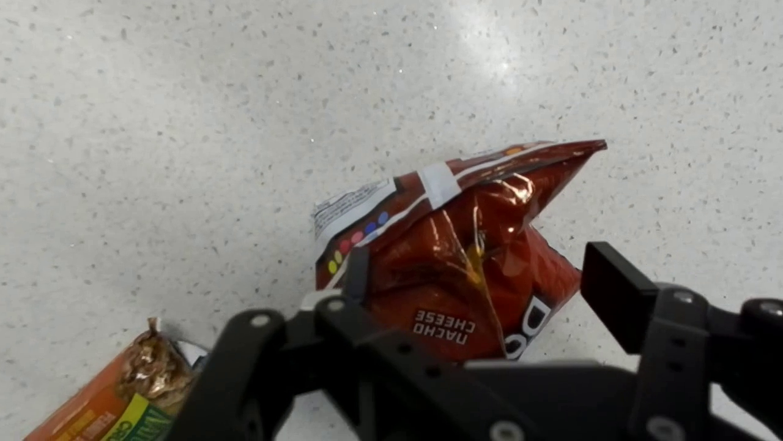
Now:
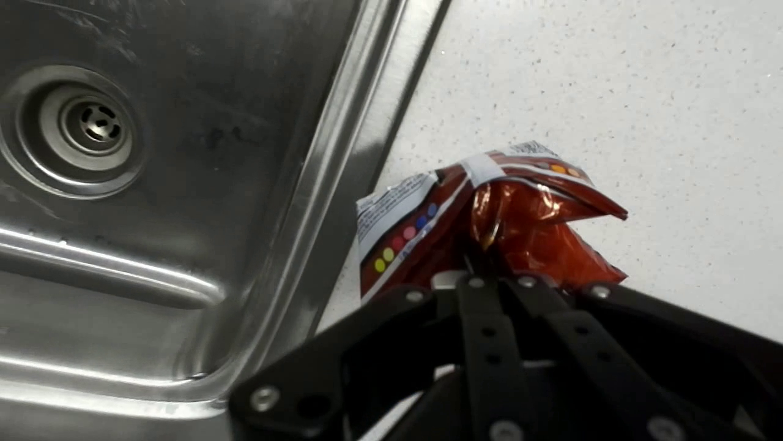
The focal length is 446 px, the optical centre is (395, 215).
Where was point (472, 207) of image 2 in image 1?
moved
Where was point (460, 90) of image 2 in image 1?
out of view
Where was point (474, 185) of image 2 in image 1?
moved
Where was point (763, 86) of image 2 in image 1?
[682, 43]
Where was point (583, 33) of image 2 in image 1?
out of view
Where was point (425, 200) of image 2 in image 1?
moved
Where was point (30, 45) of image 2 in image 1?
out of view
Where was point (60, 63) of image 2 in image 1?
out of view
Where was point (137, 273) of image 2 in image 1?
out of view
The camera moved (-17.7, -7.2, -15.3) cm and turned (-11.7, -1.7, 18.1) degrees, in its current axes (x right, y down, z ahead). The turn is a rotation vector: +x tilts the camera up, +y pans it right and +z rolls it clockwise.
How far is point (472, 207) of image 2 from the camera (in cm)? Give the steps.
Match in image 1: it moved, so can't triangulate
Estimated depth ≈ 14.8 cm
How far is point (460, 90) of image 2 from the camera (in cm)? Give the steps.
Match in image 1: out of view, so can't triangulate
Estimated depth ≈ 30.4 cm
